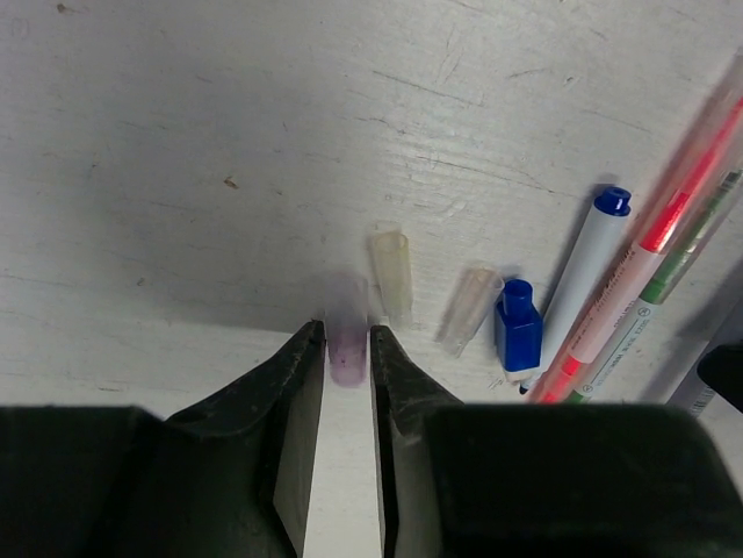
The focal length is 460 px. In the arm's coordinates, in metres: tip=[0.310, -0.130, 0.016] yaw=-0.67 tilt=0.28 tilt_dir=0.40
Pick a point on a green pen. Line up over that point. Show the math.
Green pen: pixel (713, 212)
Spot straight below the gripper: (345, 329)
Gap right in the image ≈ 0.107 m
Gap up in the image ≈ 0.041 m
Image right, in the arm's axes = (cos(yaw), sin(yaw)) = (cos(-0.67), sin(-0.67)) = (0.784, -0.621)
Image up, in the arm's axes = (-sin(yaw), cos(yaw)) = (0.621, 0.784)
Move = gap right × image right + gap up × image up = 0.107 × (0.784, -0.621) + 0.041 × (0.621, 0.784) = (0.109, -0.034) m
New position = tip + move = (0.310, -0.130) + (0.109, -0.034) = (0.419, -0.164) m
Length of the move = √(0.109² + (-0.034)²) = 0.114 m
Already lined up (within 0.02 m)? 0.114 ≥ 0.02, so no
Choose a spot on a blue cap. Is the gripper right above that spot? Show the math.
Blue cap: pixel (612, 202)
Spot straight below the gripper: (345, 329)
Gap right in the image ≈ 0.074 m
Gap up in the image ≈ 0.046 m
Image right, in the arm's axes = (cos(yaw), sin(yaw)) = (cos(-0.67), sin(-0.67)) = (0.784, -0.621)
Image up, in the arm's axes = (-sin(yaw), cos(yaw)) = (0.621, 0.784)
Move = gap right × image right + gap up × image up = 0.074 × (0.784, -0.621) + 0.046 × (0.621, 0.784) = (0.087, -0.010) m
New position = tip + move = (0.310, -0.130) + (0.087, -0.010) = (0.397, -0.140) m
Length of the move = √(0.087² + (-0.010)²) = 0.088 m
Lined up (within 0.02 m)? 0.088 ≥ 0.02, so no
